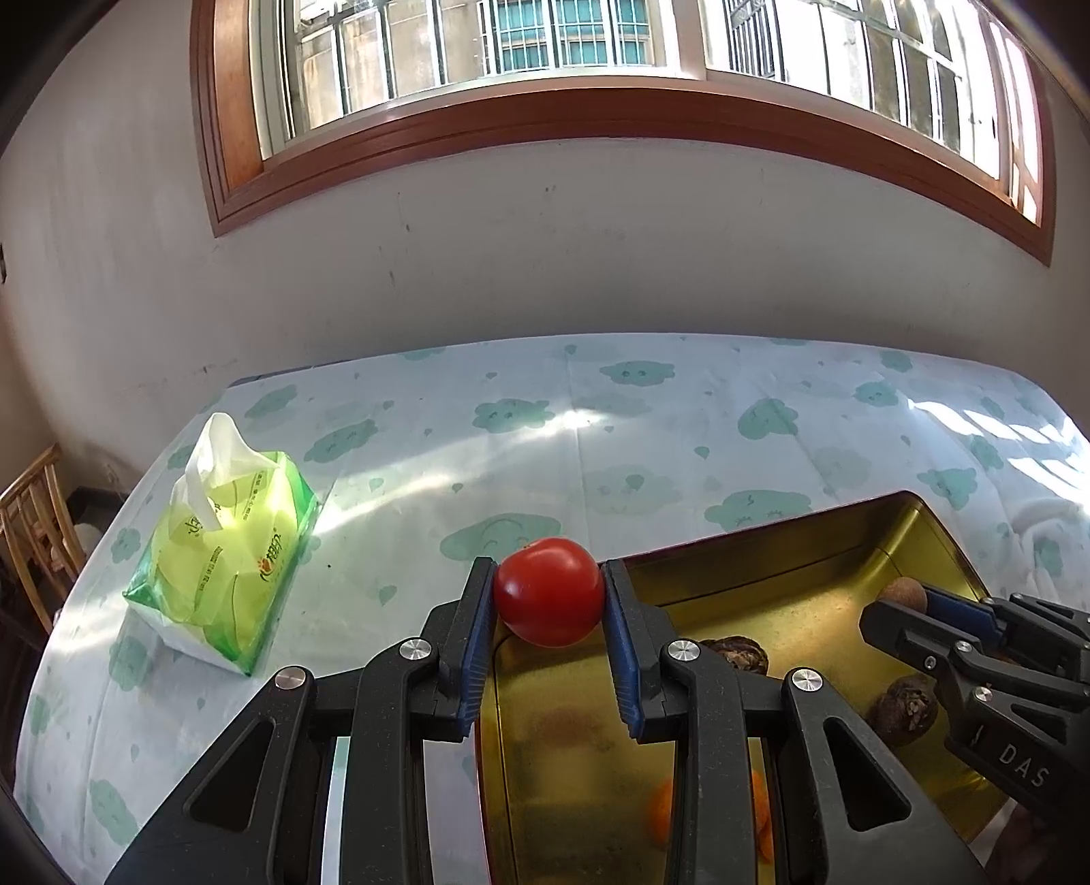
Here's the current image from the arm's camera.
Input: Grasp planning: width of the red tomato at (546,588) in centimeters? Digits only.
Output: 2.9
Input: The red tomato at (546,588) or the gold tin tray, which one's closer?
Output: red tomato
